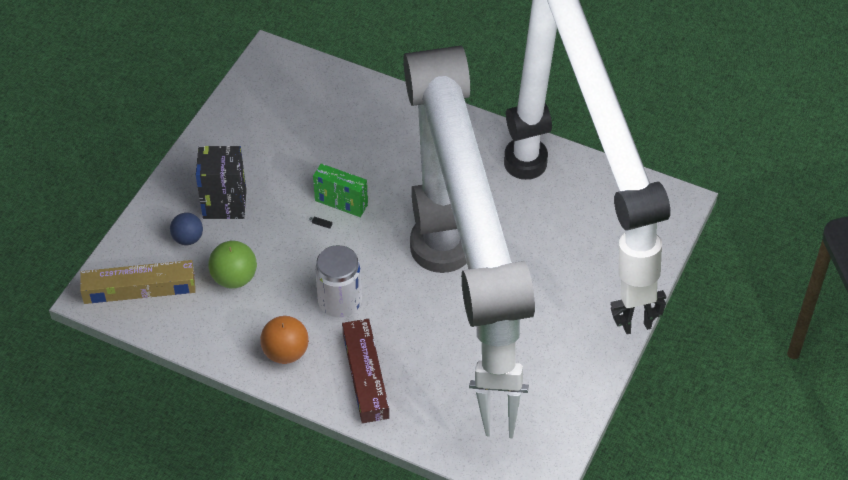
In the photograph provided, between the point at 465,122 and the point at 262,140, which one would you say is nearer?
the point at 465,122

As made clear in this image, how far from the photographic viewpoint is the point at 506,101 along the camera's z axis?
4.265m

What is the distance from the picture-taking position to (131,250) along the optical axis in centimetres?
290.9

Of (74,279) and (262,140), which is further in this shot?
(262,140)

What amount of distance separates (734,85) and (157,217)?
6.162ft

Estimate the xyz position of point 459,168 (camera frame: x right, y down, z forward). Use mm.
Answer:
(53, -107, 2520)

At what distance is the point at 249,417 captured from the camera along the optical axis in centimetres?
369.9

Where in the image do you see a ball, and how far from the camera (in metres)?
(186, 228), 2.873 metres

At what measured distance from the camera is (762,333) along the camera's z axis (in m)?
3.835

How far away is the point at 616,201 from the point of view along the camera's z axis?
2.470 m

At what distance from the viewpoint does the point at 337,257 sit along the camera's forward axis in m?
2.758

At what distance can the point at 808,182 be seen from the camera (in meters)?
4.105

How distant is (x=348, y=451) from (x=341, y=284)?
0.980 meters

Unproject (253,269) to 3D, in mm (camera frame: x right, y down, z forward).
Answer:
(-287, 50, 2829)

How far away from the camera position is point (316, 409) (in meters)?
2.714

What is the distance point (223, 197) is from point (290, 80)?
348 mm

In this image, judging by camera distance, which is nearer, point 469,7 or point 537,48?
point 537,48

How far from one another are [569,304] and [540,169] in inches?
11.07
